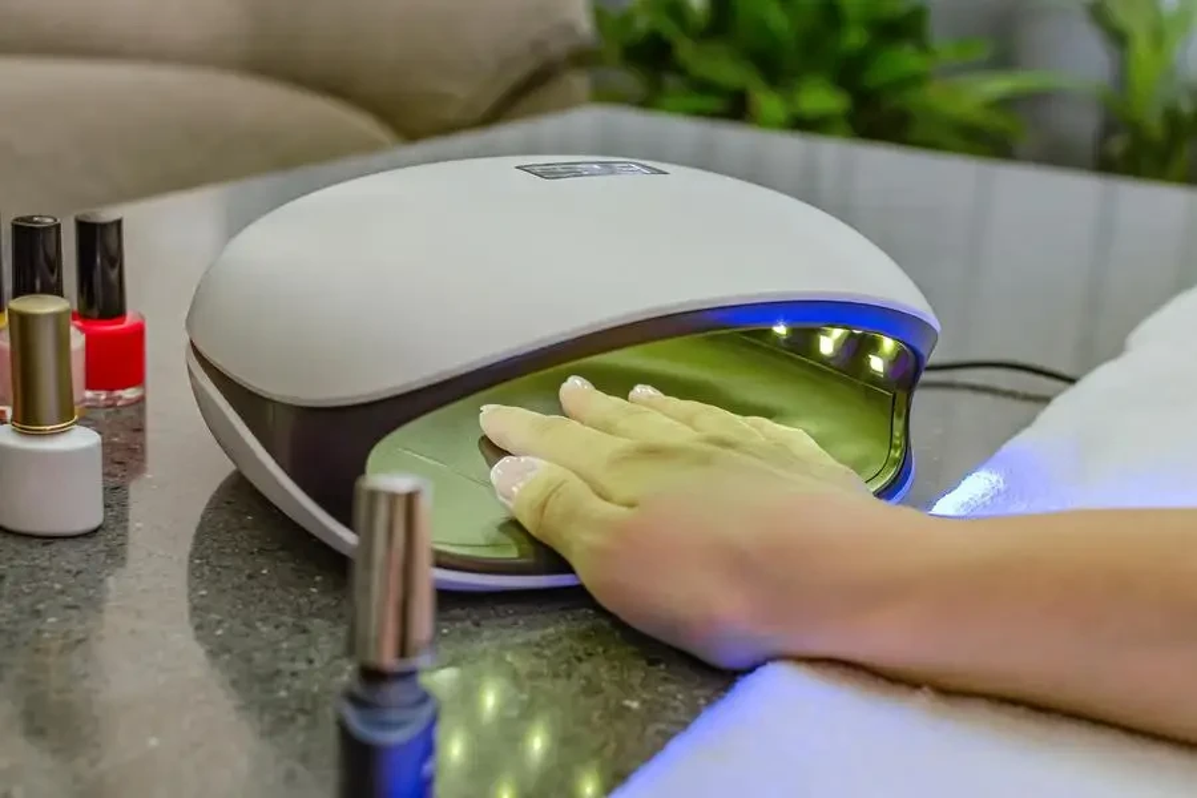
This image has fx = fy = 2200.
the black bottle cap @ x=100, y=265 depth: 72.0 centimetres
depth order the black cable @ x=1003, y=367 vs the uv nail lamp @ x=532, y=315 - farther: the black cable
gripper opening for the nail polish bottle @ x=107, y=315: 2.2 centimetres
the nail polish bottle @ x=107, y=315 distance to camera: 72.2 centimetres
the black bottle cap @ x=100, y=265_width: 1.5 centimetres
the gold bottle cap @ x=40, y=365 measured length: 3.9 centimetres
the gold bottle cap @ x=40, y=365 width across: 1.6 centimetres
